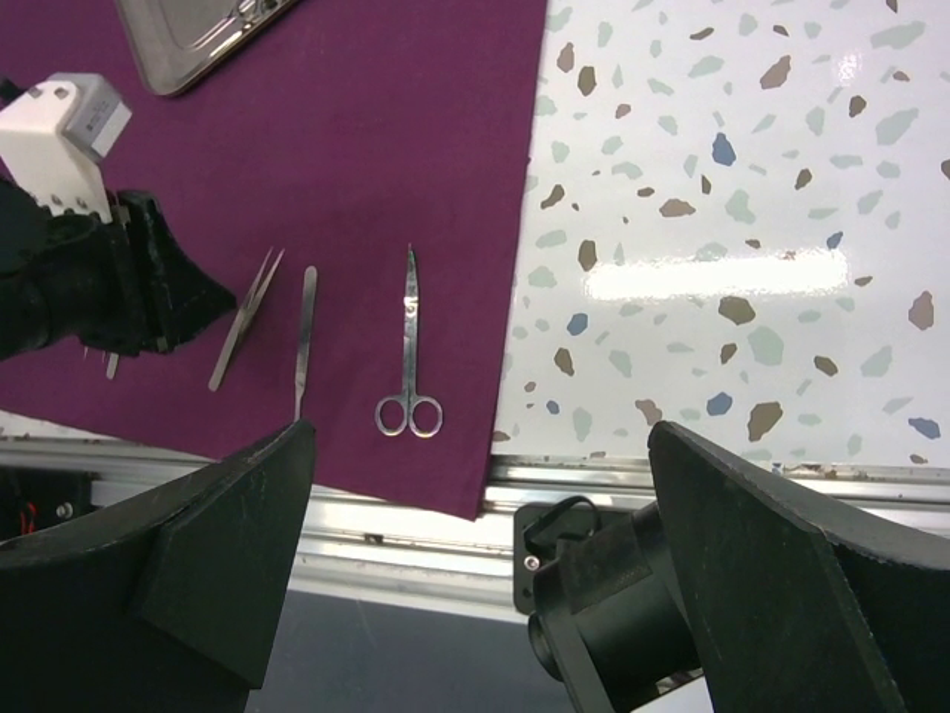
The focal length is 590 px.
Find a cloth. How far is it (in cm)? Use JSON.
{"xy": [364, 132], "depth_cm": 44.6}
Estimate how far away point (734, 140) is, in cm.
35.4
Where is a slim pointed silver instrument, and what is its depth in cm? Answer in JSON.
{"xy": [312, 271], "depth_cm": 45.5}
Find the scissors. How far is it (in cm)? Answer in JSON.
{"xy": [407, 400], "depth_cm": 41.8}
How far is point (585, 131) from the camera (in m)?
0.387
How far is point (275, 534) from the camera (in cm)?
12.2
